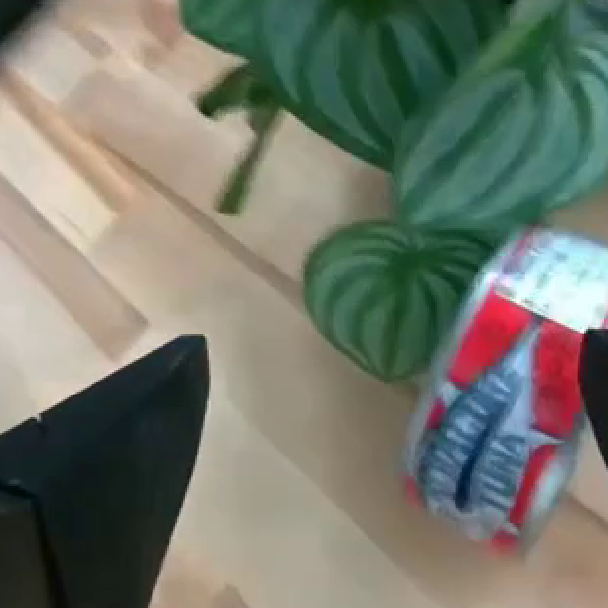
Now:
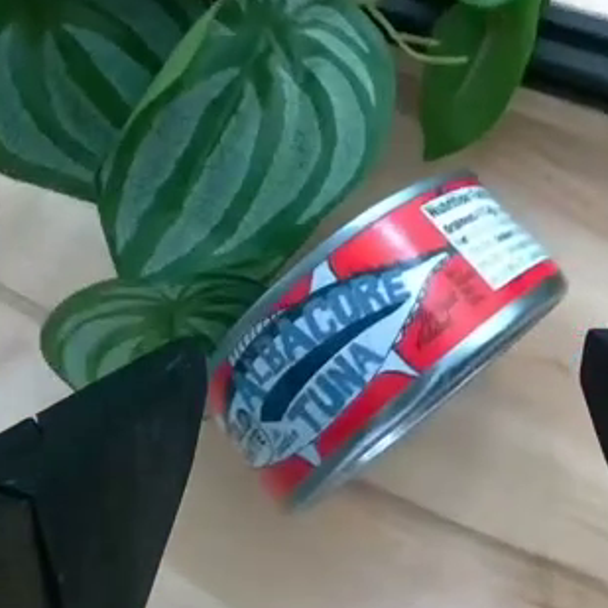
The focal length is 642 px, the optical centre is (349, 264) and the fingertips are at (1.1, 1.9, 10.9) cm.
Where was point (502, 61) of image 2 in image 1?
out of view
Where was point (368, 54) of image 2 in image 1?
out of view
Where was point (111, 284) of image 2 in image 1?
[379, 223]
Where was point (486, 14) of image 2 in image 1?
out of view
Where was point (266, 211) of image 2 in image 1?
[523, 191]
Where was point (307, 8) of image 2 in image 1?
[588, 32]
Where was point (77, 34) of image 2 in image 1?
[395, 24]
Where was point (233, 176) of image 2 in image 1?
[501, 157]
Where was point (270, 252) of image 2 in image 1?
[515, 226]
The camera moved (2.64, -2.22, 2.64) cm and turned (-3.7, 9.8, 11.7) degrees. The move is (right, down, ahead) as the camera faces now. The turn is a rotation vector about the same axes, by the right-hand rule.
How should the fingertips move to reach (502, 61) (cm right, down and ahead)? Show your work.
Same point in image 1: out of view, so can't triangulate
Depth ~ 15.6 cm
Right of the camera = (x - centre x) * depth / focal length = (502 - 349) * 15.6 / 642 = 3.7 cm
Down from the camera = (y - centre y) * depth / focal length = (61 - 264) * 15.6 / 642 = -4.9 cm
Offset = (right, down, depth) - fingertips = (3.7, -4.9, 15.6) - (1.1, 1.9, 10.9) = (2.6, -6.8, 4.7) cm
Would closing now pinch that exact spot? no
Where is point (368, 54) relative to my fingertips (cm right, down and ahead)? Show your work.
Same point in image 1: out of view, so can't triangulate
Depth ~ 13.5 cm
Right of the camera = (x - centre x) * depth / focal length = (368 - 349) * 13.5 / 642 = 0.4 cm
Down from the camera = (y - centre y) * depth / focal length = (54 - 264) * 13.5 / 642 = -4.4 cm
Offset = (right, down, depth) - fingertips = (0.4, -4.4, 13.5) - (1.1, 1.9, 10.9) = (-0.7, -6.3, 2.6) cm
Would closing now pinch that exact spot? no
